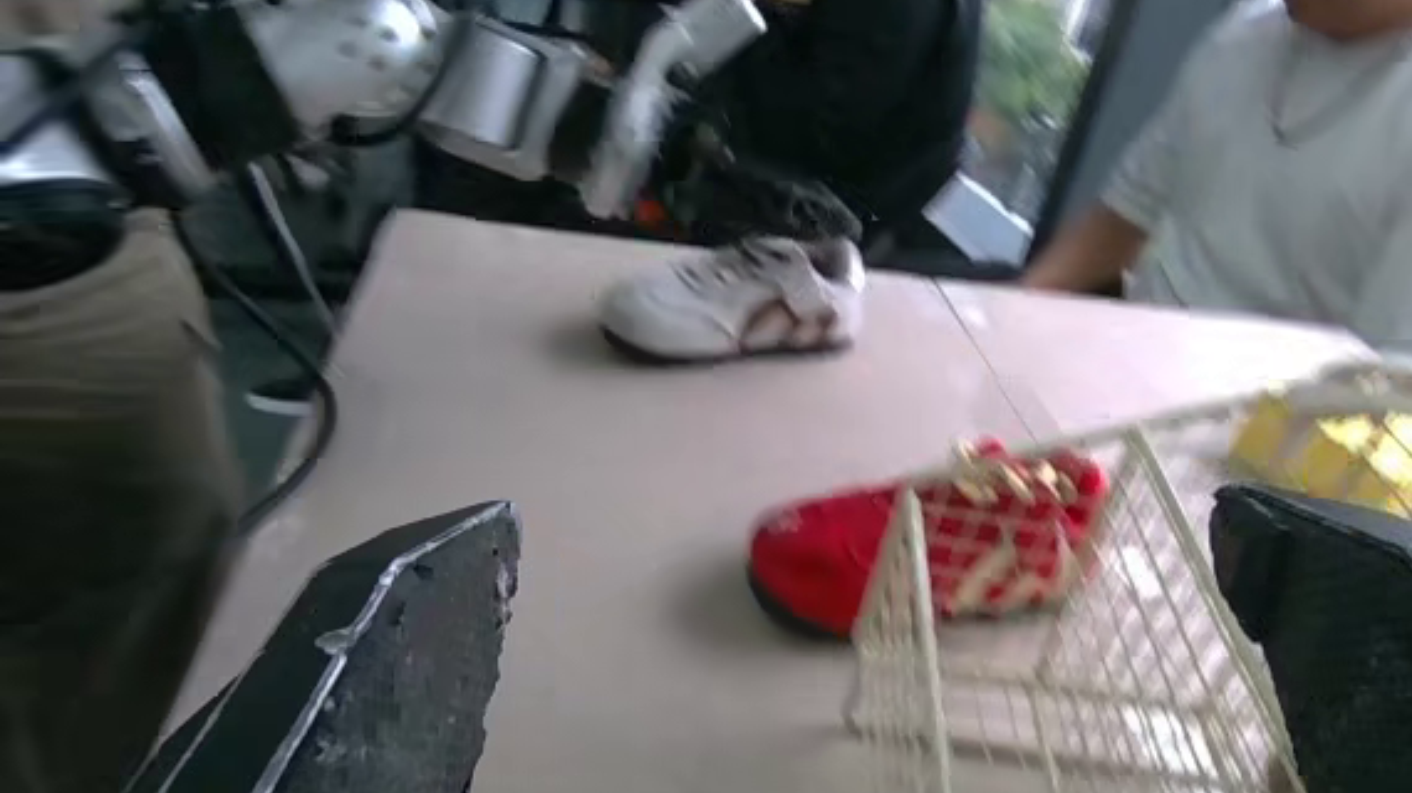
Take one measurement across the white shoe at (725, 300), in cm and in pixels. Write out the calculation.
Real span ≈ 15.3 cm
Endpoints: (602, 309), (864, 290)
Span in pixels = sqrt((864 - 602)^2 + (309 - 290)^2) = 263 px
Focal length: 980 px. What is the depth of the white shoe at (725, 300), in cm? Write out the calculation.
Distance = focal length * real span / span in pixels = 980 * 15.3 / 263 = 57.0 cm
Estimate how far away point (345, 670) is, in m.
0.066
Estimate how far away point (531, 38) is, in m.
0.425
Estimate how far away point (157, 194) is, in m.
0.353
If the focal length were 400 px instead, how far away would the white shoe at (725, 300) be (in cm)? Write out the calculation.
Distance = focal length * real span / span in pixels = 400 * 15.3 / 263 = 23.3 cm
